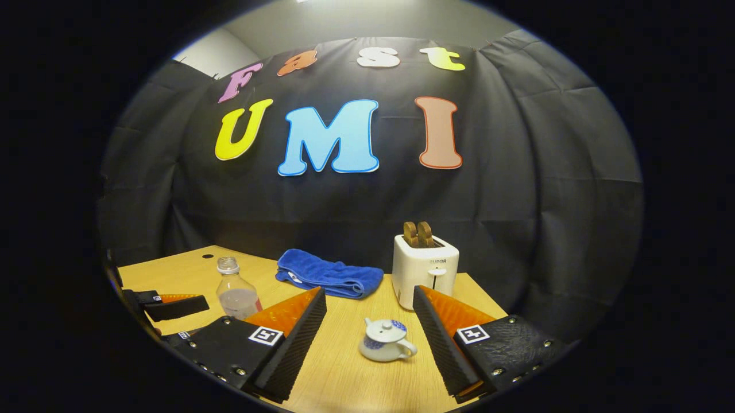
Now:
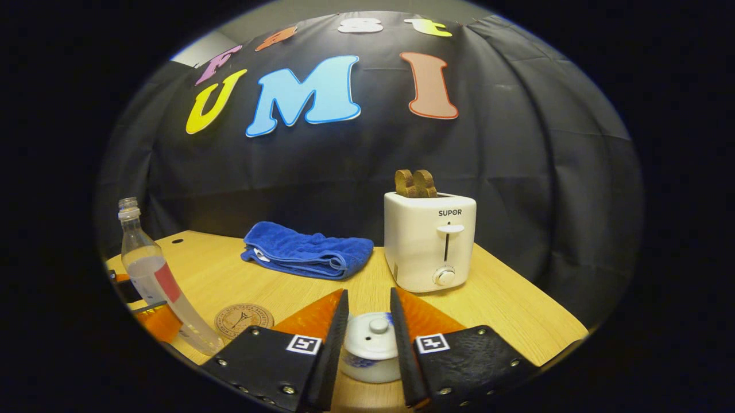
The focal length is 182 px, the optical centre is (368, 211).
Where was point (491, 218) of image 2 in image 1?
[481, 254]
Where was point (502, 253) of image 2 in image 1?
[489, 282]
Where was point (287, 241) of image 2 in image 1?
[315, 267]
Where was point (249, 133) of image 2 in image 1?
[281, 172]
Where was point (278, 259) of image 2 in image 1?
[309, 282]
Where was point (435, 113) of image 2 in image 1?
[442, 164]
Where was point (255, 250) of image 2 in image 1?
[289, 273]
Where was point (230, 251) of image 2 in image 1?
[263, 271]
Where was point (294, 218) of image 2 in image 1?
[320, 248]
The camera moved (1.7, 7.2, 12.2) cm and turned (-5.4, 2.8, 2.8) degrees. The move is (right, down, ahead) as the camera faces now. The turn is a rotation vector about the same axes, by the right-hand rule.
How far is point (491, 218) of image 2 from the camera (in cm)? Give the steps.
Match in image 1: (481, 254)
Lens distortion: too large to triangulate
Depth ≈ 44.4 cm
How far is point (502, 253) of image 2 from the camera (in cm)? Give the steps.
Match in image 1: (489, 282)
Lens distortion: too large to triangulate
Depth ≈ 42.4 cm
